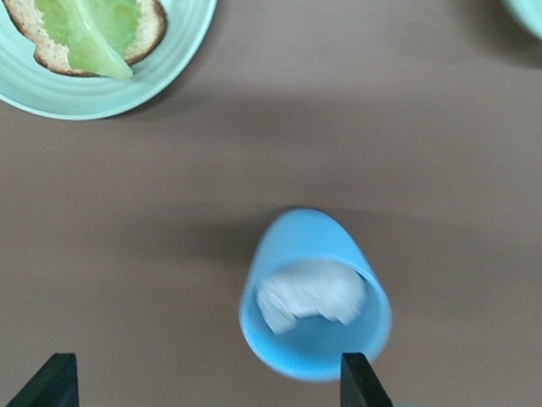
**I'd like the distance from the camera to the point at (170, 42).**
approximately 285 mm

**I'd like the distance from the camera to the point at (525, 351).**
approximately 371 mm

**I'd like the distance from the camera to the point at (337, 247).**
approximately 260 mm

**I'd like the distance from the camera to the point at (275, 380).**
approximately 386 mm

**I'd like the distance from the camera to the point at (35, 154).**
approximately 323 mm

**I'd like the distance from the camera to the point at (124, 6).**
approximately 263 mm

